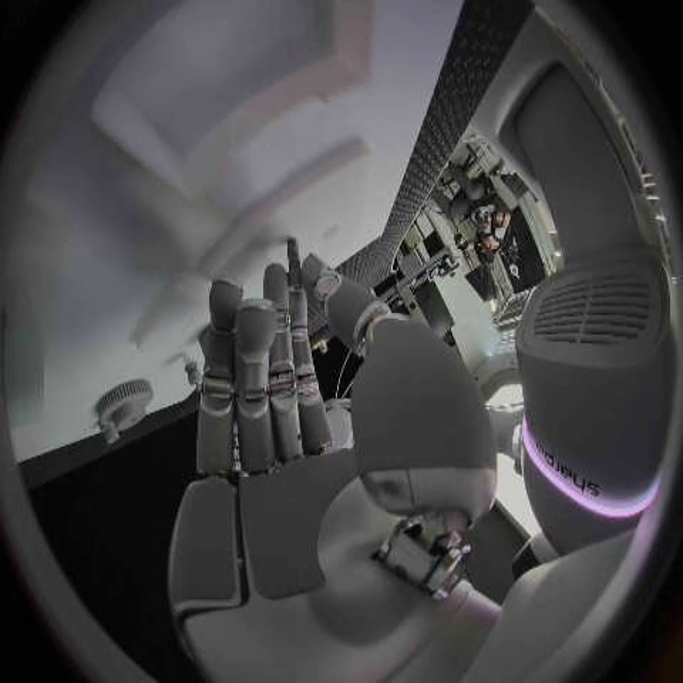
[request] How far is point (298,229) from point (416,137) in centimeters? No need to be exact. Return JSON.
[reply] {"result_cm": 11}
[request] Please tell me whether point (295,181) or point (403,305) is farther from the camera. Return JSON.
[reply] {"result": "point (403,305)"}
[request] Guess how far point (182,401) is from the lens. Measure in centimeters. No need to be exact. Return JSON.
[reply] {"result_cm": 28}
